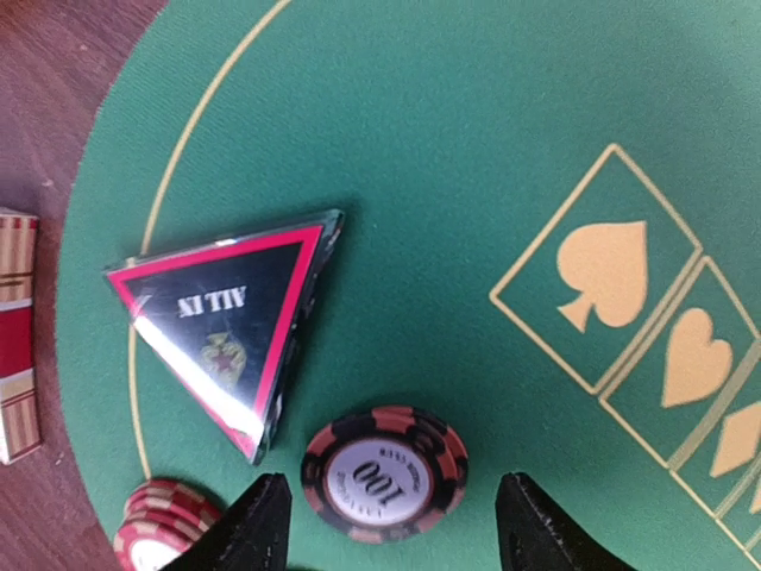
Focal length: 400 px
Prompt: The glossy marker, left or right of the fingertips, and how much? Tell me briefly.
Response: 39mm left, more or less.

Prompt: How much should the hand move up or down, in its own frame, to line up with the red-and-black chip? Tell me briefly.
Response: Roughly 7mm up.

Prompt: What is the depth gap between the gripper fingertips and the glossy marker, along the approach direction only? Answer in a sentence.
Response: That'd be 16mm.

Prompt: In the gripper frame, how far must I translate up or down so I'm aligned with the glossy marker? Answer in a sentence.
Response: Jog 41mm up.

